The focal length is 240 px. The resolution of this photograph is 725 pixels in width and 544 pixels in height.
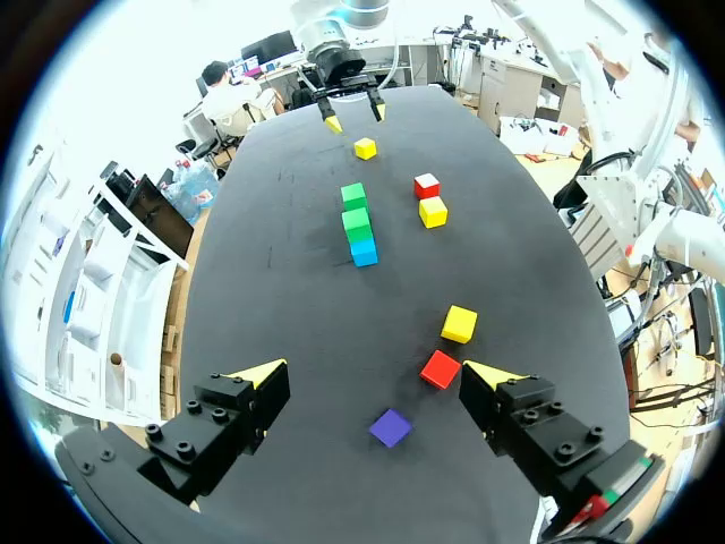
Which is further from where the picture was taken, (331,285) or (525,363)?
(331,285)

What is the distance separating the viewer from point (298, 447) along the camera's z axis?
0.218 meters

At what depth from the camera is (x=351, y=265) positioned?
1.060 feet

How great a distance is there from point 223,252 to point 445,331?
1.279ft

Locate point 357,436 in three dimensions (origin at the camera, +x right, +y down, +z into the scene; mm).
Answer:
(-18, 176, 221)

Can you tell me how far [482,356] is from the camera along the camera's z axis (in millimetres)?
244

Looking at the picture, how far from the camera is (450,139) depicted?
44.0 centimetres

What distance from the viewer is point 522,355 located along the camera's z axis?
23.4 cm

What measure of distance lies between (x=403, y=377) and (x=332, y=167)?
399mm

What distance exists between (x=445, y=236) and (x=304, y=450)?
0.336 m

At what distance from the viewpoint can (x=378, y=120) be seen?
1.347 feet

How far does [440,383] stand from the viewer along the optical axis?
0.214 meters

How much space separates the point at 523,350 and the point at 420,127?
19.96 inches

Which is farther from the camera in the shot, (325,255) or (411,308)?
(325,255)

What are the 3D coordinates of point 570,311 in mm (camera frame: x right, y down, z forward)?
(271, 46, 243)

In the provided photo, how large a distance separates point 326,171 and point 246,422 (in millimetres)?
455

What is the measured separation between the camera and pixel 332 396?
0.808ft

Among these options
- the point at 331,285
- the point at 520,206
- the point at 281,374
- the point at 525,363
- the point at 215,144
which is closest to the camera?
the point at 281,374

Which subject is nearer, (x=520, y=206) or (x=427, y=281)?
(x=427, y=281)

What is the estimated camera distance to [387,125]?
49.6cm

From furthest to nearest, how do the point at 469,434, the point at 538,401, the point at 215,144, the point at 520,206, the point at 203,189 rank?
1. the point at 215,144
2. the point at 203,189
3. the point at 520,206
4. the point at 469,434
5. the point at 538,401

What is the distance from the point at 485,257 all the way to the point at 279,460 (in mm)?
377

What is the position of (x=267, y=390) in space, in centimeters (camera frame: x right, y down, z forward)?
(-4.1, 4.4, 7.9)
